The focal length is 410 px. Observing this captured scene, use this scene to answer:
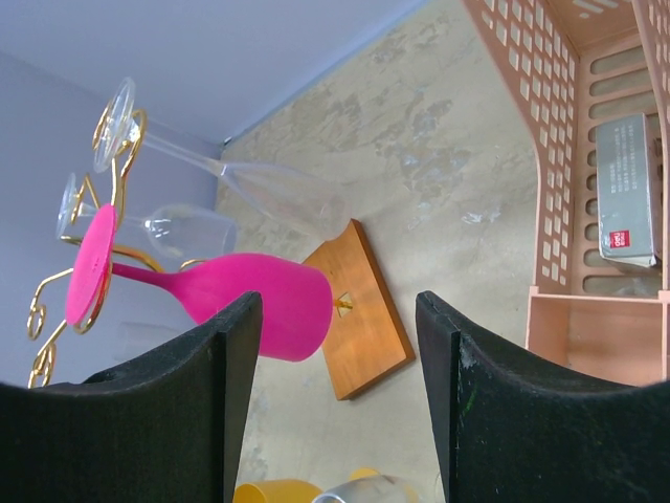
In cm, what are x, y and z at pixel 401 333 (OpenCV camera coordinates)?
(6.9, 8.9, 47.9)

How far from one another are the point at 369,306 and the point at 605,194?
11.14 inches

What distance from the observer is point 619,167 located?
12.24 inches

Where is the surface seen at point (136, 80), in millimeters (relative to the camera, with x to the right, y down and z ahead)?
(-414, -356, 821)

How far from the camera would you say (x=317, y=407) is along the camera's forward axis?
565 millimetres

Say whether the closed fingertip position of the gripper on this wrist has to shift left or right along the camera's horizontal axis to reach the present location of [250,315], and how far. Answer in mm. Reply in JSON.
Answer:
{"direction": "left", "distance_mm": 28}

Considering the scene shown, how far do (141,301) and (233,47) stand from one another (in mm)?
511

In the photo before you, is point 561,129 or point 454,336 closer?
point 454,336

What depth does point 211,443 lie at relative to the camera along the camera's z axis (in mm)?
93

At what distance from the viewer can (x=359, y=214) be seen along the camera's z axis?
589mm

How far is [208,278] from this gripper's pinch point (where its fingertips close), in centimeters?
16.3

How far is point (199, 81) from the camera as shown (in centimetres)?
79.8

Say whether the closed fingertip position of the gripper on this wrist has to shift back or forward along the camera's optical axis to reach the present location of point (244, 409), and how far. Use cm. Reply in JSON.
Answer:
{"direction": "back", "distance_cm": 2.7}

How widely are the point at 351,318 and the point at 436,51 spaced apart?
375 millimetres

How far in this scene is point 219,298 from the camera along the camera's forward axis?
28.2 centimetres

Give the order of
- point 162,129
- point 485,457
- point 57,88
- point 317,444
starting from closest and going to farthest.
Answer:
point 485,457 < point 317,444 < point 57,88 < point 162,129

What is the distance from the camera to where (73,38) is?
700 mm

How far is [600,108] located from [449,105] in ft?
0.589

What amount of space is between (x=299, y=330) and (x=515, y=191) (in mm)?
274

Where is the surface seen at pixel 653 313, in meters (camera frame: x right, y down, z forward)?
(0.241, 0.044, 0.314)

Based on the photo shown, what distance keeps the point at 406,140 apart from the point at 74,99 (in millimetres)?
685

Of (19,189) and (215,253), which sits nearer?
(215,253)

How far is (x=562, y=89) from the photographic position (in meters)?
0.367

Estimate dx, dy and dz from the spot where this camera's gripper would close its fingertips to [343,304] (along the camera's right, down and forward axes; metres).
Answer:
(0.004, 0.046, 0.386)

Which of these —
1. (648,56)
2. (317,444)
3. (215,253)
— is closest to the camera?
(648,56)

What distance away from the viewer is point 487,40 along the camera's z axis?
26.3cm

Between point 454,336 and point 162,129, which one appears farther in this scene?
point 162,129
